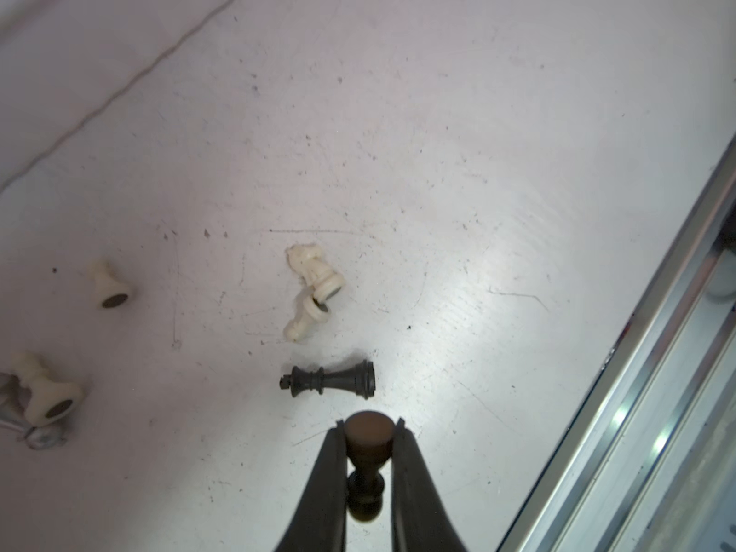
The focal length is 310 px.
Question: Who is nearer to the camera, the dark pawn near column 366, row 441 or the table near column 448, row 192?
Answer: the dark pawn

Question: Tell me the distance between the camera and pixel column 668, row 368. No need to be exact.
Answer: 179mm

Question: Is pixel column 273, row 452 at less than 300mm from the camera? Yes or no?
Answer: yes

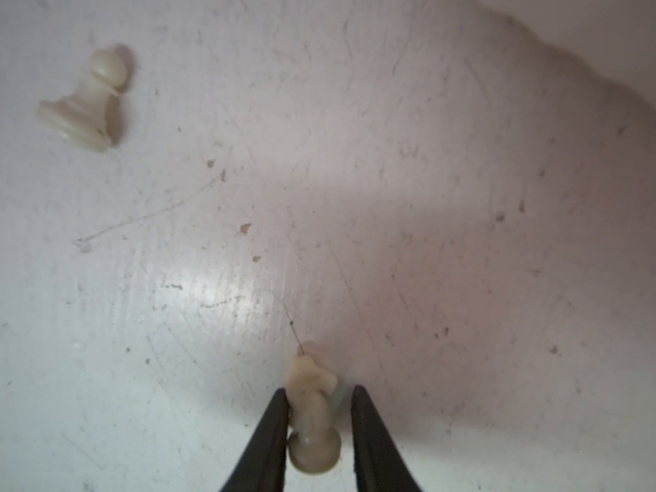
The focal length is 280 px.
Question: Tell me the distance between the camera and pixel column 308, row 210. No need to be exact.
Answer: 85mm

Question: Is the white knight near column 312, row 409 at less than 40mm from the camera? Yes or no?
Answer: no

